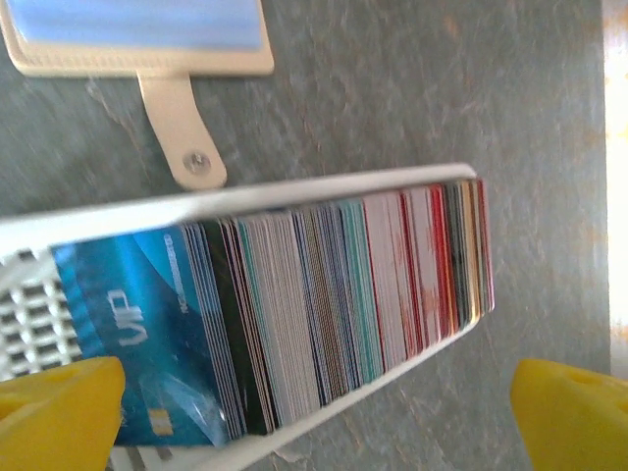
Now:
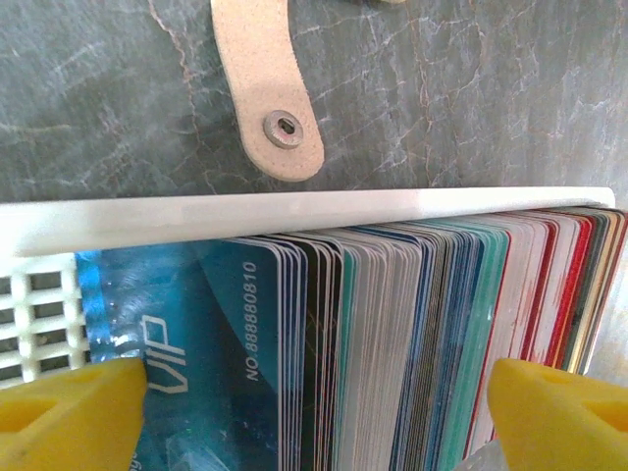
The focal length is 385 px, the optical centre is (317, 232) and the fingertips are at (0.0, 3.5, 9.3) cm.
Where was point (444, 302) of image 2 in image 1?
[322, 250]
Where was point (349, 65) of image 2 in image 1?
[245, 118]
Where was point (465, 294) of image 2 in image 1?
[338, 244]
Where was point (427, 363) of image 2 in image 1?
[322, 294]
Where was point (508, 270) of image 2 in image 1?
[371, 224]
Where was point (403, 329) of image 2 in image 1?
[293, 268]
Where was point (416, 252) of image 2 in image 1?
[288, 217]
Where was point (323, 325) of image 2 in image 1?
[233, 266]
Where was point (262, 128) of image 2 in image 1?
[183, 163]
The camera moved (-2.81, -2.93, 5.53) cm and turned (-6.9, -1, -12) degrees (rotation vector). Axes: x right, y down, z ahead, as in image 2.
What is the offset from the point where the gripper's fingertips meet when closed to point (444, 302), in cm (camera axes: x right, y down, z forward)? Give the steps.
Same point in image 1: (322, 250)
Lens distortion: small
Corrected for the turn = (322, 250) rotated by (6.9, 1, 12) degrees = (330, 205)
Shift in x = 330 - 444 = -114 px
Pixels from centre = 330 - 317 = 13 px
Depth = (focal length × move right - pixels from centre × move ahead) / shift = (385 × (-2.81) - 13 × 5.53) / (-114) = (-1081.85 - 71.89) / (-114) = -1153.74 / (-114) = 10.1 cm
Right of the camera = (x - centre x) × depth / focal length = (444 - 317) × 10.1 / 385 = 3.3 cm
Down from the camera = (y - centre y) × depth / focal length = (302 - 232) × 10.1 / 385 = 1.8 cm
Offset = (right, down, depth) - fingertips = (3.3, 1.8, 10.1) - (0.0, 3.5, 9.3) = (3.3, -1.7, 0.8) cm
If I closed now, would that point be between the fingertips? maybe
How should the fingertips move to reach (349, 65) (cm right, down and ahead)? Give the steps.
Same point in image 1: (245, 118)
Lens distortion: small
Corrected for the turn = (245, 118) rotated by (6.9, 1, 12) degrees = (280, 54)
Shift in x = 280 - 349 = -69 px
Pixels from centre = 280 - 317 = -37 px
Depth = (focal length × move right - pixels from centre × move ahead) / shift = (385 × (-2.81) - (-37) × 5.53) / (-69) = (-1081.85 - (-204.61)) / (-69) = -877.24 / (-69) = 12.7 cm
Right of the camera = (x - centre x) × depth / focal length = (349 - 317) × 12.7 / 385 = 1.1 cm
Down from the camera = (y - centre y) × depth / focal length = (65 - 232) × 12.7 / 385 = -5.5 cm
Offset = (right, down, depth) - fingertips = (1.1, -5.5, 12.7) - (0.0, 3.5, 9.3) = (1.1, -9.0, 3.4) cm
If I closed now, would that point be between the fingertips? no
